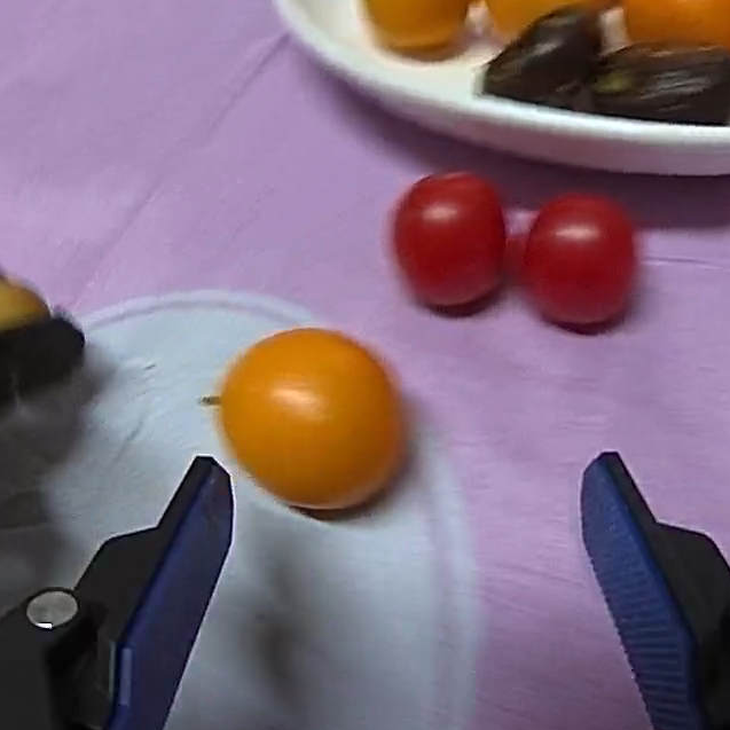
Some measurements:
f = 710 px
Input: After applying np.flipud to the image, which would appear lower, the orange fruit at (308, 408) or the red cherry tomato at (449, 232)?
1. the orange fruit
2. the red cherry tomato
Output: 2
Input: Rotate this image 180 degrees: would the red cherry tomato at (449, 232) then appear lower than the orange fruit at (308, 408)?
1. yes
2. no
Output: 1
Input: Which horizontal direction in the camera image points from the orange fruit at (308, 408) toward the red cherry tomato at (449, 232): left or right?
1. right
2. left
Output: 1
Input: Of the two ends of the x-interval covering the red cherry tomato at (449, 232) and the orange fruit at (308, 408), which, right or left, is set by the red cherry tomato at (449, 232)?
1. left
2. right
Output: 2
